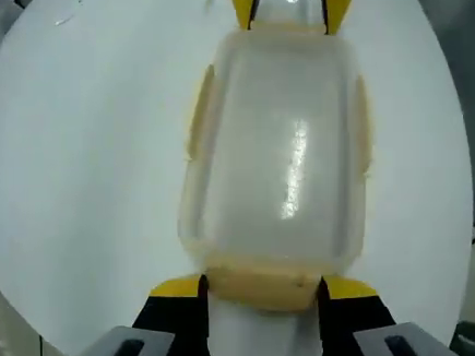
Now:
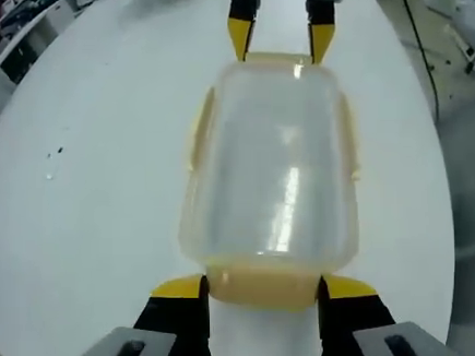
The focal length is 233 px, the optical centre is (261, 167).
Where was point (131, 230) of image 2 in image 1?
[144, 9]
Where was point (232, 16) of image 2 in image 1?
moved
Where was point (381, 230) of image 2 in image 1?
[359, 2]
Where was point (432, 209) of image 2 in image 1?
[405, 8]
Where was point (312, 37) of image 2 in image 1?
moved
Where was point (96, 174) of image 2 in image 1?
out of view
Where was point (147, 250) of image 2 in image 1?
[156, 14]
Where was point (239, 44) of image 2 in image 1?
moved
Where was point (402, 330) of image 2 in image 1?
on the gripper
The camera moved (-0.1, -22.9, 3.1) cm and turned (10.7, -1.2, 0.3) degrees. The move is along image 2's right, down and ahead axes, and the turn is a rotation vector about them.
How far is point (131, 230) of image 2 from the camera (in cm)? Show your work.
Same point in image 1: (144, 9)
Lens distortion: too large to triangulate
Depth ≈ 22.5 cm
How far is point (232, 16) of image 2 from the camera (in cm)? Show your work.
Same point in image 1: it moved, so can't triangulate
Depth ≈ 16.6 cm
